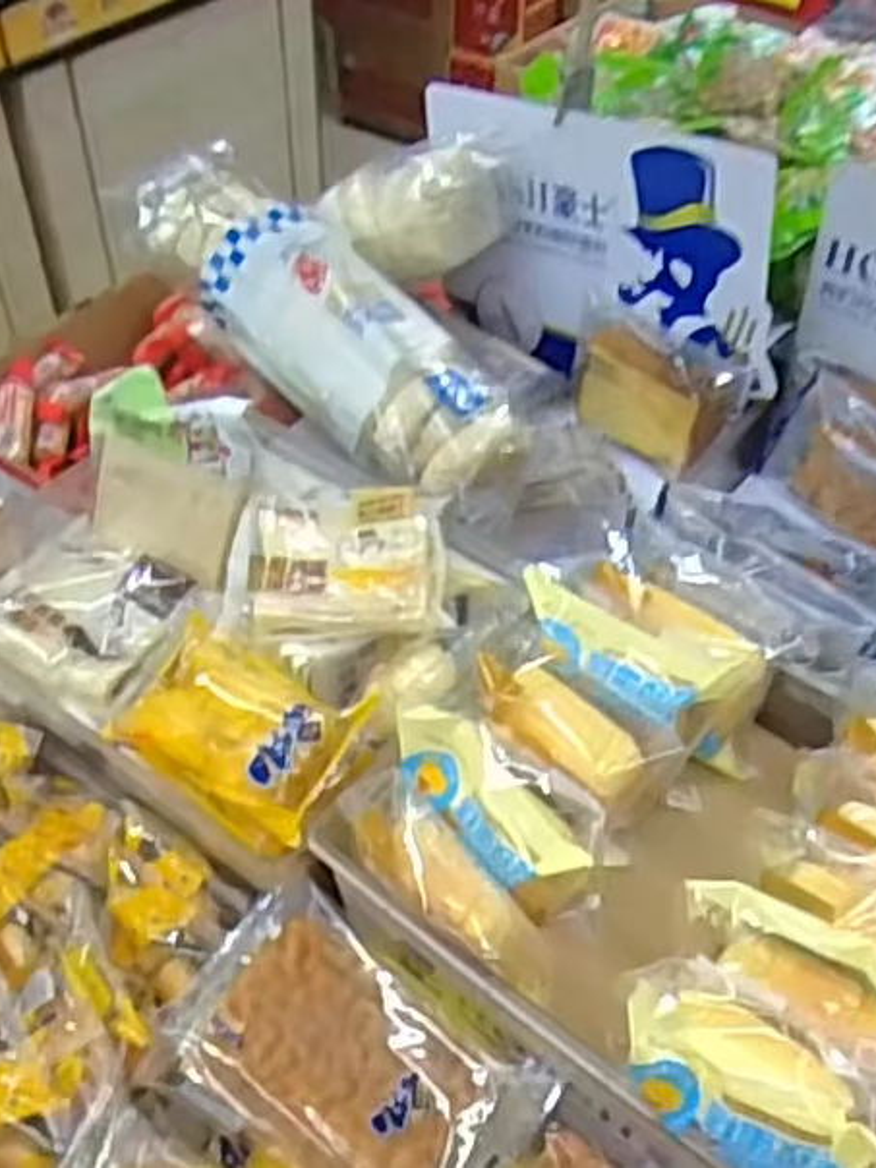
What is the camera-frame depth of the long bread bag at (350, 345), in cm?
81.7
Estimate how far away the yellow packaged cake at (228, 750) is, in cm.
63.3
